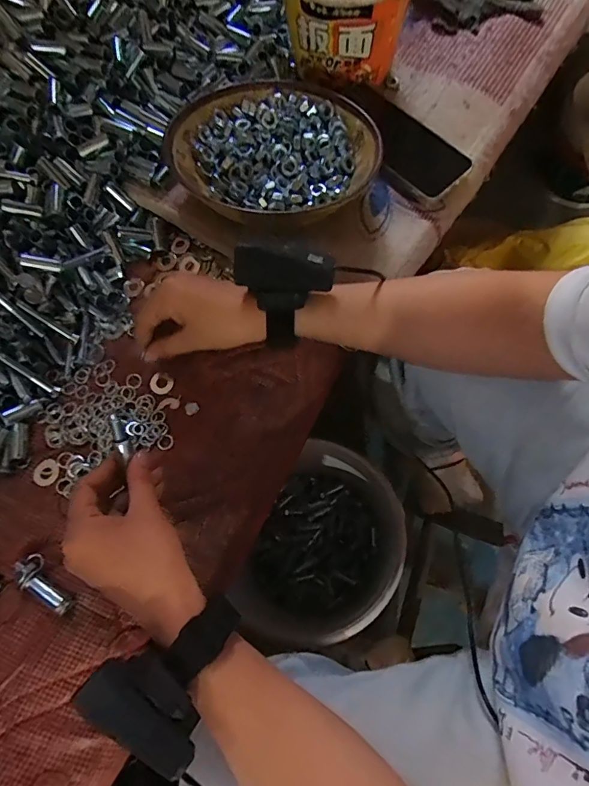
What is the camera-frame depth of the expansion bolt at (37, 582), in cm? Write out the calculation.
Edge pixels: (21, 559), (63, 615)
Real size parallel to the image plane ≈ 5.4 cm
Size in pixels = sqrt((63 - 21)^2 + (615 - 559)^2) = 70 px
Focal length ≈ 460 px
Depth = focal length * real size / size in pixels = 460 * 5.4 / 70 = 35.5 cm
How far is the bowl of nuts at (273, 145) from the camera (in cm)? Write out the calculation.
Edge pixels: (164, 154), (383, 154)
Real size parallel to the image plane ≈ 21.4 cm
Size in pixels = 383 - 164 = 219 px
Depth = focal length * real size / size in pixels = 460 * 21.4 / 219 = 44.9 cm
